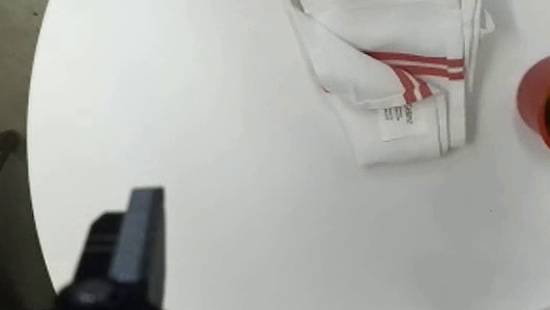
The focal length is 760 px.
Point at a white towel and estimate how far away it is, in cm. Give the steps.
Location: (393, 21)
Opposite edges: (300, 41), (472, 81)
Span in the image = sqrt((472 - 300)**2 + (81 - 41)**2) = 177 px
Real span ~ 15.6 cm
Depth = focal length * real span / span in the image = 760 * 15.6 / 177 = 67.0 cm
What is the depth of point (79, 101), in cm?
74.7
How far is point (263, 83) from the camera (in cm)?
72.2
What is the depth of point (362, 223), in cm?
74.8
